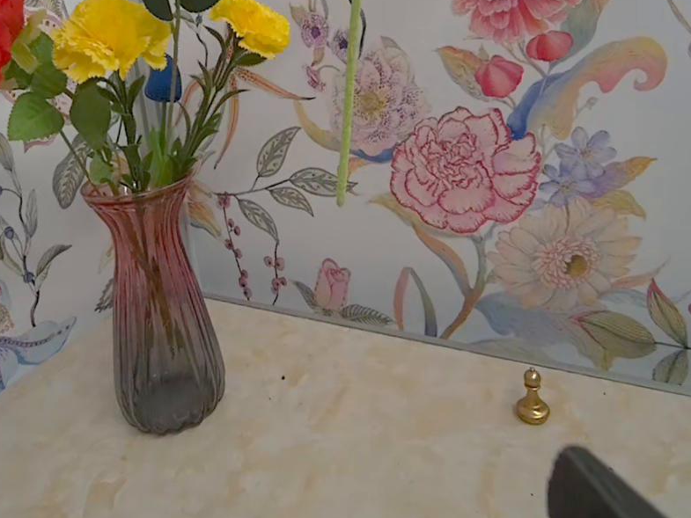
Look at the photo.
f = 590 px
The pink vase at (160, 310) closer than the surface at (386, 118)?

Yes

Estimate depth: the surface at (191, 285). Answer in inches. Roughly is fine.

The depth is 21 inches.

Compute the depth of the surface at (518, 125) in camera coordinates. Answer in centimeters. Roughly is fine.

Roughly 61 centimeters.

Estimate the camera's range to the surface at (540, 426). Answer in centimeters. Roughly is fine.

Estimated at 54 centimeters.

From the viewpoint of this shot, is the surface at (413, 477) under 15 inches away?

No

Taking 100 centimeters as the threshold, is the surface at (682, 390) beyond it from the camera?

No

